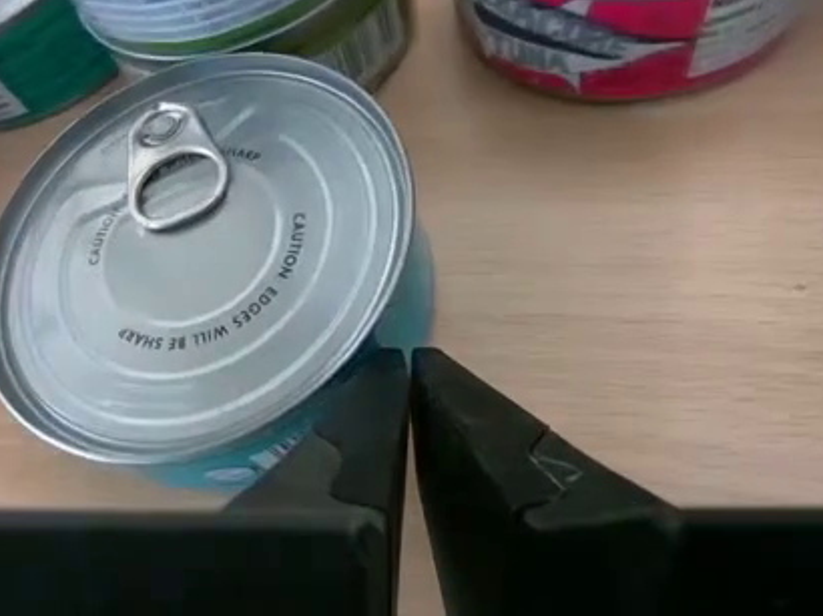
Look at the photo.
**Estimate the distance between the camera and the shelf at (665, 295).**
approximately 12.6 centimetres

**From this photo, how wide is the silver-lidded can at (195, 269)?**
approximately 8.2 centimetres

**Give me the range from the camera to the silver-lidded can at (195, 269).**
approximately 11.5 centimetres

